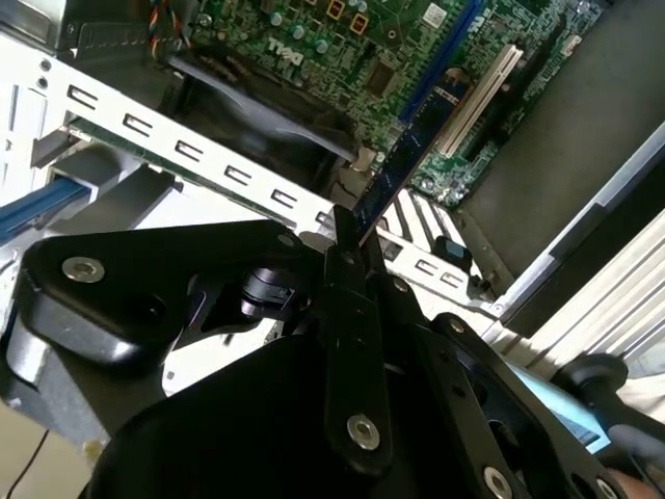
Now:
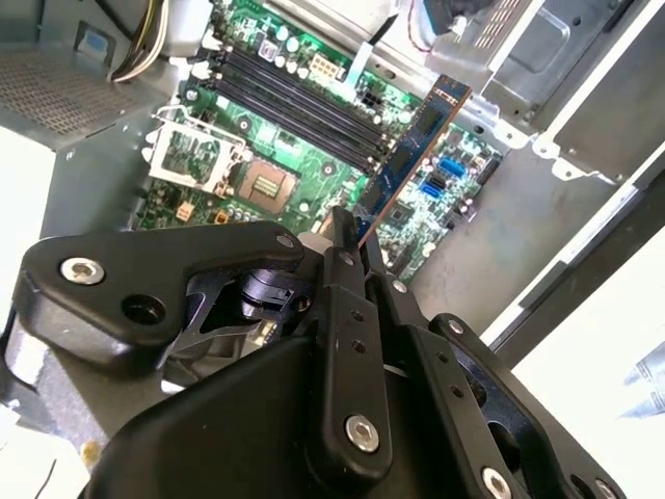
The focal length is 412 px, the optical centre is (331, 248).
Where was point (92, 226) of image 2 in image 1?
out of view
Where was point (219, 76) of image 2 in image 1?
out of view
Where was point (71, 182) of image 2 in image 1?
out of view
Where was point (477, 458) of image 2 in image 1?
on the gripper
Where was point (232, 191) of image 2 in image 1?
out of view
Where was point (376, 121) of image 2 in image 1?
out of view
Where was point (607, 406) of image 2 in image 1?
out of view
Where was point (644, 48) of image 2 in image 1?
out of view
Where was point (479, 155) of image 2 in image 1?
out of view
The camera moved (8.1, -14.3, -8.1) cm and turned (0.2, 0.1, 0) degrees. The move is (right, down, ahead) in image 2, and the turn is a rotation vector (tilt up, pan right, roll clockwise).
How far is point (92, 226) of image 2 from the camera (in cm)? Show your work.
Same point in image 1: out of view, so can't triangulate
Depth by eye ≈ 28.1 cm
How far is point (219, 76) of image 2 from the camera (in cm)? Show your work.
Same point in image 1: out of view, so can't triangulate
Depth by eye ≈ 29.8 cm
